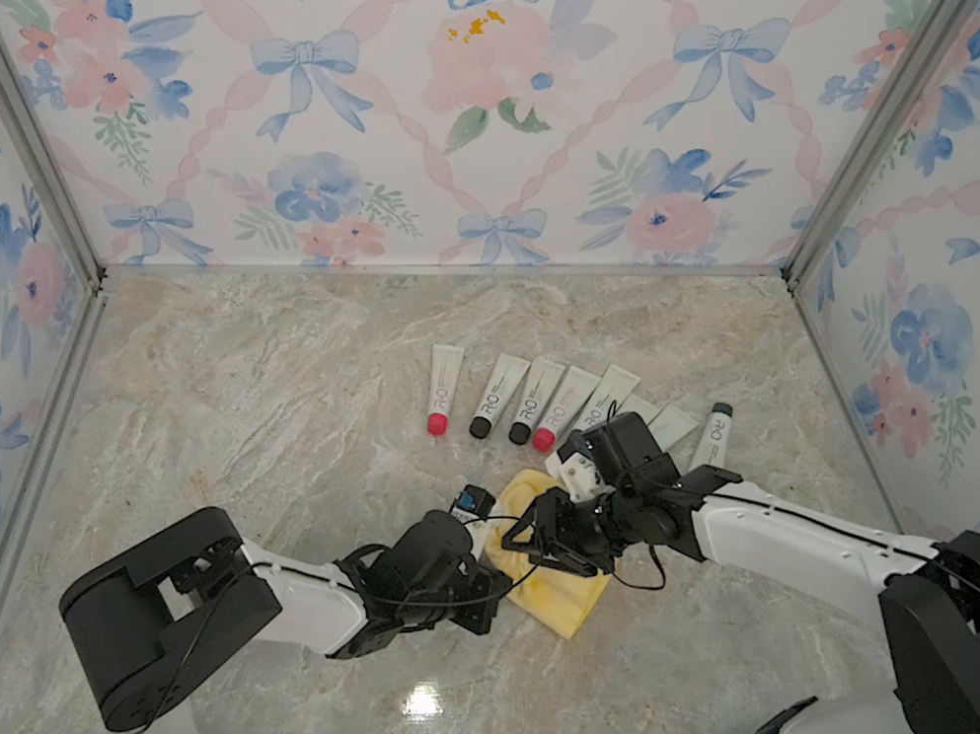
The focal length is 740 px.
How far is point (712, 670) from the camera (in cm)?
84.0
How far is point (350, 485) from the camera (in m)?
0.99
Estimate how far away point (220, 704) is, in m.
0.81
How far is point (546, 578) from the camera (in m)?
0.87
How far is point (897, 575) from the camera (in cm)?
48.1
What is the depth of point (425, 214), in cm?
118.3
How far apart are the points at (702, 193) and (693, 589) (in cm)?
60.5
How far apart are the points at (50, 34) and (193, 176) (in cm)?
26.4
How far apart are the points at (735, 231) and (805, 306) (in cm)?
18.4
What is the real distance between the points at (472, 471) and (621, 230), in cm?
49.7
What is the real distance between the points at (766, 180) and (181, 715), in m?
1.07
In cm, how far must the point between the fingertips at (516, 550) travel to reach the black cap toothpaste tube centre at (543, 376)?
30.1
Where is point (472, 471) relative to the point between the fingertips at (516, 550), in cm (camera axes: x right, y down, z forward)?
-4.0, -7.1, 13.2
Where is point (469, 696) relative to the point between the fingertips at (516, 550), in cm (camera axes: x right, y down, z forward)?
-6.0, 15.0, -4.7
